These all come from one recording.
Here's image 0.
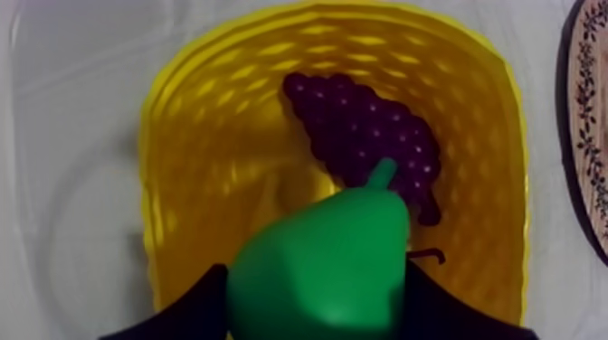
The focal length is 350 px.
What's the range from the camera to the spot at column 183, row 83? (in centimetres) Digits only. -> 18.9
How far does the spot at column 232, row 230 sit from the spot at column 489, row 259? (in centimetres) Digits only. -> 17.9
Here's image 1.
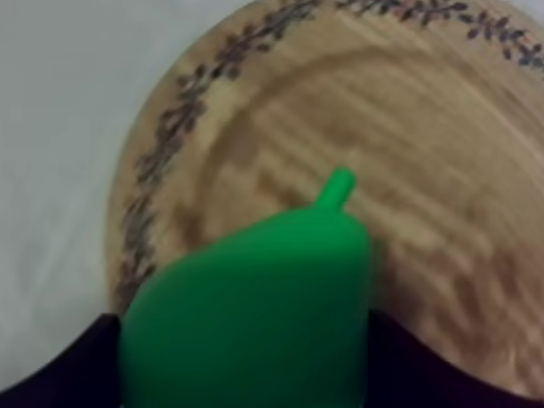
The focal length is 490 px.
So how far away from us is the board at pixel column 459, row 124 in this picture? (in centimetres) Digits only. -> 24.3
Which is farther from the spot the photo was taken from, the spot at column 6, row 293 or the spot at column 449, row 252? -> spot at column 6, row 293
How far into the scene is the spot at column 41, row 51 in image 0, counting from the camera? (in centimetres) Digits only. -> 31.2
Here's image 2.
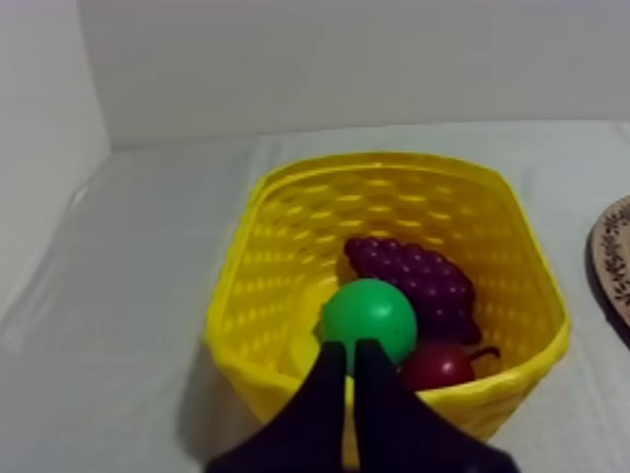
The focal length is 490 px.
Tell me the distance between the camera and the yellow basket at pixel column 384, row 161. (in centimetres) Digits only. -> 38.5
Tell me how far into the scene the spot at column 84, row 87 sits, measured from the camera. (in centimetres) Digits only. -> 66.0
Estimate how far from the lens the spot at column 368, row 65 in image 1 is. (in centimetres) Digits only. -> 25.0
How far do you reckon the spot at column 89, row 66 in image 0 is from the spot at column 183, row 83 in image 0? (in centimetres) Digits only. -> 19.8
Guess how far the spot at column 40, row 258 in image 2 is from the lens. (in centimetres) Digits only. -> 52.6
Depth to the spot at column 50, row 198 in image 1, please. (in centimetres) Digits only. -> 27.4
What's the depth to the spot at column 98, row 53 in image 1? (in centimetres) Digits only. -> 27.6
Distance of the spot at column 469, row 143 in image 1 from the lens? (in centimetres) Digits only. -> 24.2
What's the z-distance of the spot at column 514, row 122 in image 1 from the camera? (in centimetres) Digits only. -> 23.9
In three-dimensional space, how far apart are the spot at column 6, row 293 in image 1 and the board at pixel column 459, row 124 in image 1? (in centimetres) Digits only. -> 29.3
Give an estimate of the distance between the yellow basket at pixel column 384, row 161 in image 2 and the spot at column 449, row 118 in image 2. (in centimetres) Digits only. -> 35.0
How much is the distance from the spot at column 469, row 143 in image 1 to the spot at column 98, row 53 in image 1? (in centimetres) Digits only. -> 22.4
